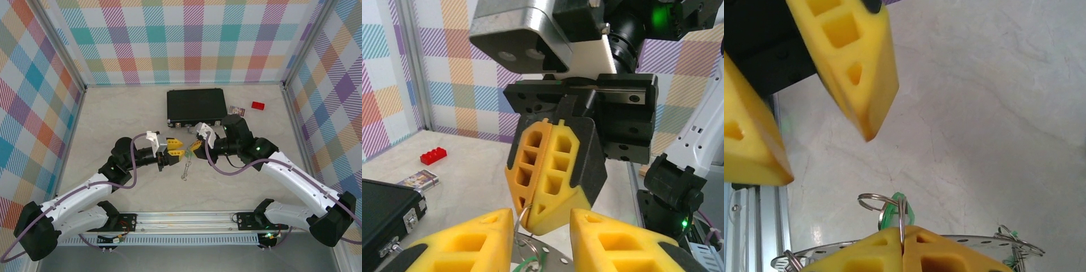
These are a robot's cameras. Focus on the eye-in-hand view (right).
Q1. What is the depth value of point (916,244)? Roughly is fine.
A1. 8 centimeters

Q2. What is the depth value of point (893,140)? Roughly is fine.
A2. 42 centimeters

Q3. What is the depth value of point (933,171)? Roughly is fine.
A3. 38 centimeters

